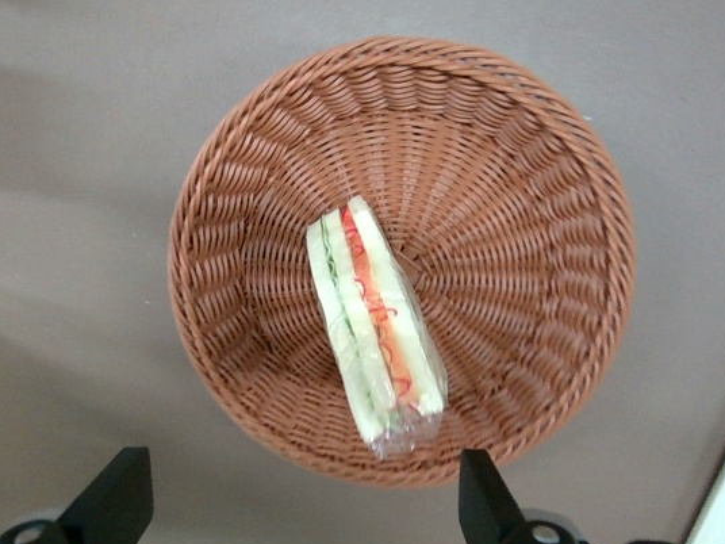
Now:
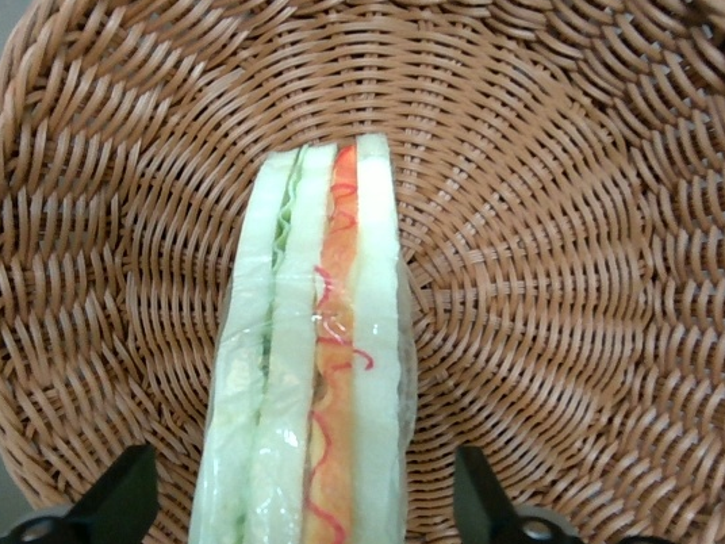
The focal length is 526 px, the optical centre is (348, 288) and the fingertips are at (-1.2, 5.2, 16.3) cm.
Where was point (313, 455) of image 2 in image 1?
[386, 359]
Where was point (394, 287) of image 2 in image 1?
[395, 274]
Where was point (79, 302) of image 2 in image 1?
[225, 286]
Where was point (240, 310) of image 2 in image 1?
[330, 312]
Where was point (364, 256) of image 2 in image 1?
[374, 264]
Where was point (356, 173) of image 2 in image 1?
[354, 222]
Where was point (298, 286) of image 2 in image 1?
[350, 291]
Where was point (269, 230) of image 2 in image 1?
[325, 269]
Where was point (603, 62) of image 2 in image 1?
[508, 135]
